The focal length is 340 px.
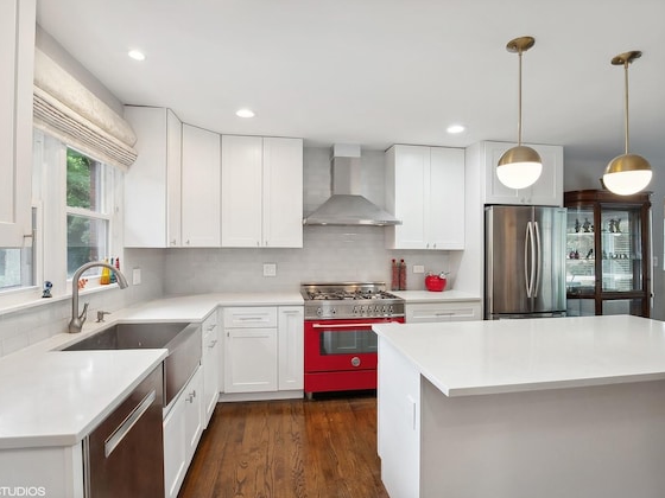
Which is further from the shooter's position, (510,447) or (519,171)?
(519,171)

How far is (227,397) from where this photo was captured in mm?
2997

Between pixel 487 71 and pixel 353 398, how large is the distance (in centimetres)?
275

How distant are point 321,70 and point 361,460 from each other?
245 centimetres

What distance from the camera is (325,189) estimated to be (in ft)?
12.1

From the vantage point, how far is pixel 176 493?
1.74 metres

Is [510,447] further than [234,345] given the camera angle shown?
No

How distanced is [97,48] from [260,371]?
99.0 inches

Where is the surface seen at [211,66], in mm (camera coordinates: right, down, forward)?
(-707, -1066, 2001)

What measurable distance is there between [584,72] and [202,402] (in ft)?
10.4

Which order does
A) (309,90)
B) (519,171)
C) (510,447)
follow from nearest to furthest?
1. (510,447)
2. (519,171)
3. (309,90)

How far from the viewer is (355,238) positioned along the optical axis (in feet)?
12.3

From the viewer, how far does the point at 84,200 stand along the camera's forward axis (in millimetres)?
2237

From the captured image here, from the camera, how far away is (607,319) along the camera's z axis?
88.3 inches

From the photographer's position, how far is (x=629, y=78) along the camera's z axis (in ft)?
7.17

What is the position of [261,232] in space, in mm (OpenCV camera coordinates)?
(-680, -154, 3289)

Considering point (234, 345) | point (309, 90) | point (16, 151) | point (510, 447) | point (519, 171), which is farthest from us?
point (234, 345)

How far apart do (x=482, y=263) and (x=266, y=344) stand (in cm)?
218

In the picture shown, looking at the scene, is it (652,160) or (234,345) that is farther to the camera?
(652,160)

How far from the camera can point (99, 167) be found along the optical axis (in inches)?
96.1

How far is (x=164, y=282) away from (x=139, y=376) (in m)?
2.38

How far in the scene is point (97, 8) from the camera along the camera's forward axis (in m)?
1.50

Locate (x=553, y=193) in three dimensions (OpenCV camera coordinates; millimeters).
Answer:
(2238, -560, 3519)
